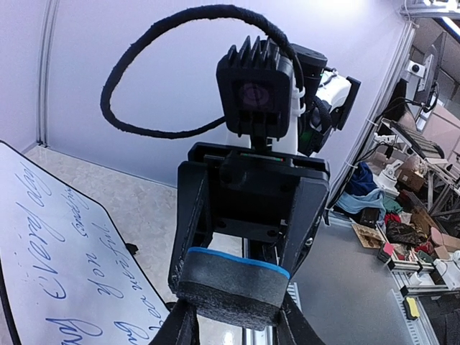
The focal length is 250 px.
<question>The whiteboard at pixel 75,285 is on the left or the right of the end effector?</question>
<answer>left</answer>
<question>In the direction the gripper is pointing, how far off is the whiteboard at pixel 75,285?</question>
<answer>~9.1 cm</answer>
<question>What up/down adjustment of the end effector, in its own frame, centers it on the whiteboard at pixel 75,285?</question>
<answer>down: 13.1 cm</answer>
